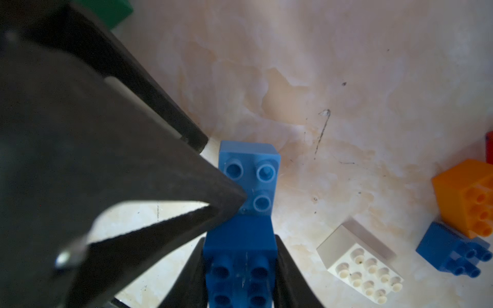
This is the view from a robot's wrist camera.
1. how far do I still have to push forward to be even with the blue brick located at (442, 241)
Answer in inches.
approximately 1.5 inches
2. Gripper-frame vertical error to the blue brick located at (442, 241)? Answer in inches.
down: 1.7 inches
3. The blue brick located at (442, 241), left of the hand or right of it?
right
